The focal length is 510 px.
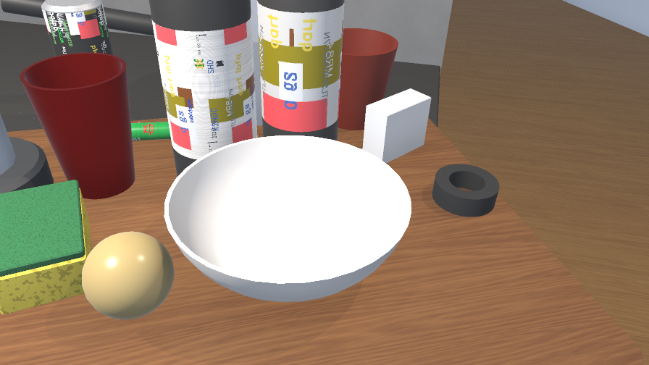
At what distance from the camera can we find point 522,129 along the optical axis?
242.0 centimetres

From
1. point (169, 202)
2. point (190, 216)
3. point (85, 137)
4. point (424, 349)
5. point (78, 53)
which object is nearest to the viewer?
point (424, 349)

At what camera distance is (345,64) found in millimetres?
512

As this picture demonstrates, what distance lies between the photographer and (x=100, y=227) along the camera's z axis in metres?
0.416

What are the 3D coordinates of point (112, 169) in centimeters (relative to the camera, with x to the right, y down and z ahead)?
(-18.1, -1.1, 43.6)

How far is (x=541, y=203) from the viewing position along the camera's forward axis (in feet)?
6.347

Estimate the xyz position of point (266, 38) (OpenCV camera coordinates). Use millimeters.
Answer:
(-50, -124, 438)

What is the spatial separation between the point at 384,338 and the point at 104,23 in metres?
0.393

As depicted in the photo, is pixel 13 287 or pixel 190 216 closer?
pixel 13 287

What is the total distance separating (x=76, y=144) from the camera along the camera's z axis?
408 mm

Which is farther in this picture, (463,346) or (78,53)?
(78,53)

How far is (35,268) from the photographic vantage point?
1.079 feet

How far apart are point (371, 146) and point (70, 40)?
0.301 metres

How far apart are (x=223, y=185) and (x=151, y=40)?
47.2 cm

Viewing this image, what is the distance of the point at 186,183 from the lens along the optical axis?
1.261ft

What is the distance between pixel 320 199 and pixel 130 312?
179 millimetres

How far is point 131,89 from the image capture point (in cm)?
64.1
